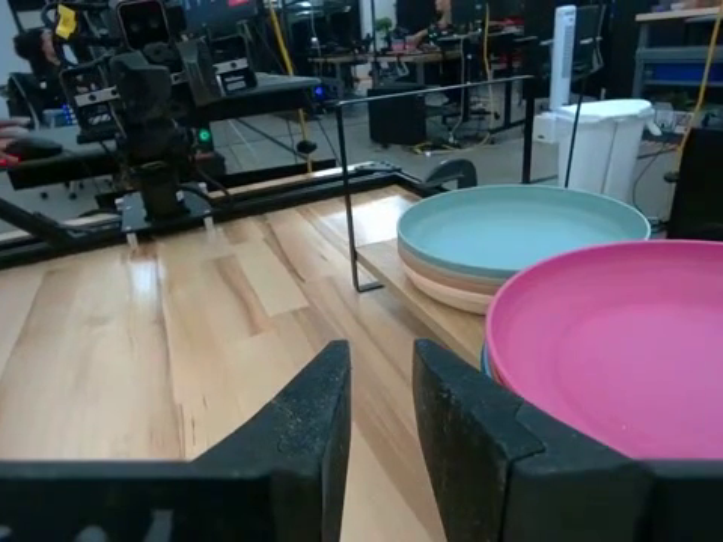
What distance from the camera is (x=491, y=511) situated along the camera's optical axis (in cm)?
6.7

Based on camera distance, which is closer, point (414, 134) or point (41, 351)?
point (41, 351)

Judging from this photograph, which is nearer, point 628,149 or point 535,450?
point 535,450

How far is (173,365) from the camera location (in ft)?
1.32

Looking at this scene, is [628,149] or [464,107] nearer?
[628,149]

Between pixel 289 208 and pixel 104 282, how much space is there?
11.44 inches

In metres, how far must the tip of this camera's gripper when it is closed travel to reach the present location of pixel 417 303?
0.26

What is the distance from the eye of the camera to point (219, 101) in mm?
508

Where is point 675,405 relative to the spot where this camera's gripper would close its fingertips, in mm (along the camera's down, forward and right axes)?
(40, 108, 130)

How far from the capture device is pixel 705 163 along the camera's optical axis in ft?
6.54

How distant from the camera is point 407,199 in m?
0.74

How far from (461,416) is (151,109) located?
478mm

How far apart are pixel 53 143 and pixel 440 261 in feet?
3.42

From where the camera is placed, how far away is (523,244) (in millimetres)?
406

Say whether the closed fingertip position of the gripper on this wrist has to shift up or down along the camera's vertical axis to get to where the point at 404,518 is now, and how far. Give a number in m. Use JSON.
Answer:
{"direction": "down", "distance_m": 0.111}

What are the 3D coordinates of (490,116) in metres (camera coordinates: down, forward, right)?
(-1.234, 3.958, 1.027)

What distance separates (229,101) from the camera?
0.52 m

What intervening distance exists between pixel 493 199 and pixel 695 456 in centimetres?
28.6

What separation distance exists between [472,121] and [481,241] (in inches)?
151.72

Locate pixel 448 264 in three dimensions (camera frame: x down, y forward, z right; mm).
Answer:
(-5, 337, 59)

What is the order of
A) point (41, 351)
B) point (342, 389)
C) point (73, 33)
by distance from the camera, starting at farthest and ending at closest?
1. point (73, 33)
2. point (41, 351)
3. point (342, 389)

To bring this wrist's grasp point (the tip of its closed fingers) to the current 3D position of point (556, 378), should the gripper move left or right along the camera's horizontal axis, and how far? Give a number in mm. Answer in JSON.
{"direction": "right", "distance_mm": 86}

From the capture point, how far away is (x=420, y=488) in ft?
0.90

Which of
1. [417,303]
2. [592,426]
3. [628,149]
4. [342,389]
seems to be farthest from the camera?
[628,149]

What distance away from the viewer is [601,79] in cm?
412.9

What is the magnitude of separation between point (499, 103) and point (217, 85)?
3927 millimetres

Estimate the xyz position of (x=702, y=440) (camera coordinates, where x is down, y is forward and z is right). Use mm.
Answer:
(69, 202, 138)
